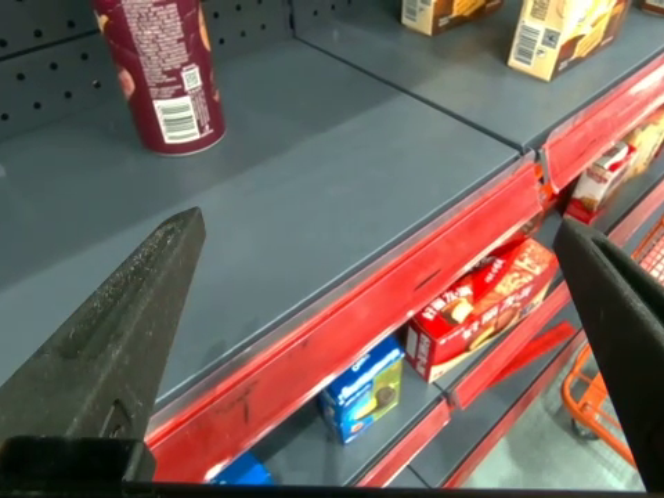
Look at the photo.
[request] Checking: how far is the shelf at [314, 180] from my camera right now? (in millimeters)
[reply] 326 millimeters
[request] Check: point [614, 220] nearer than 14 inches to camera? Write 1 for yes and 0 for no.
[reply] 0
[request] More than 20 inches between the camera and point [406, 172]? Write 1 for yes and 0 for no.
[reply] 0
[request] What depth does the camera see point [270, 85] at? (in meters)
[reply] 0.421 meters
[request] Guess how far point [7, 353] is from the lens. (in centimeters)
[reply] 23.6 centimeters
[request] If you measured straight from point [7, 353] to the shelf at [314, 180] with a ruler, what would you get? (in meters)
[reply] 0.204 meters
